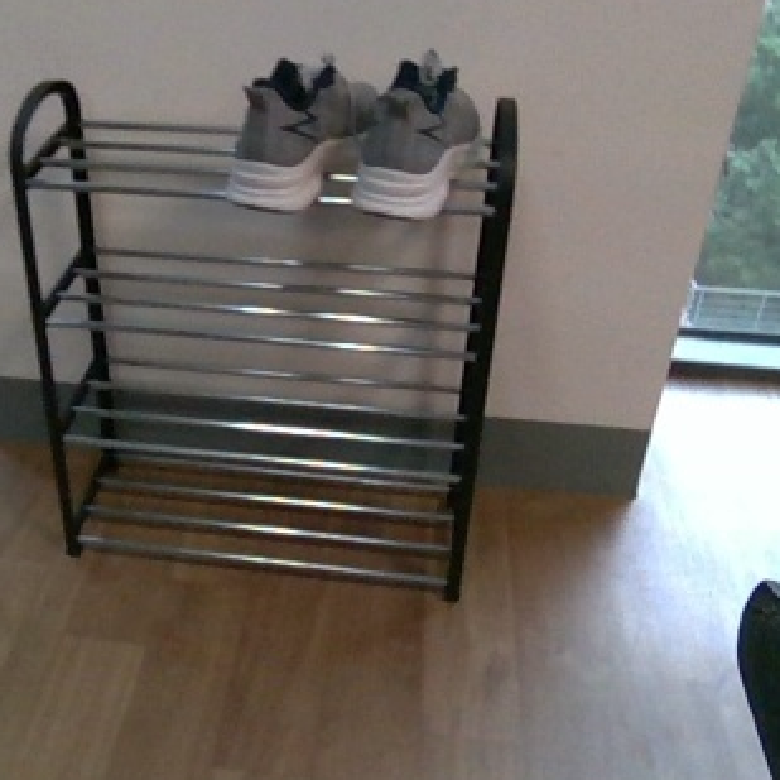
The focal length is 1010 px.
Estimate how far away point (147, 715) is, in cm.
102.9
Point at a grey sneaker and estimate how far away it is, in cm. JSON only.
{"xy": [420, 142], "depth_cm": 86.9}
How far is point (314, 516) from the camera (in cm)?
129.5
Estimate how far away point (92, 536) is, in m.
1.255
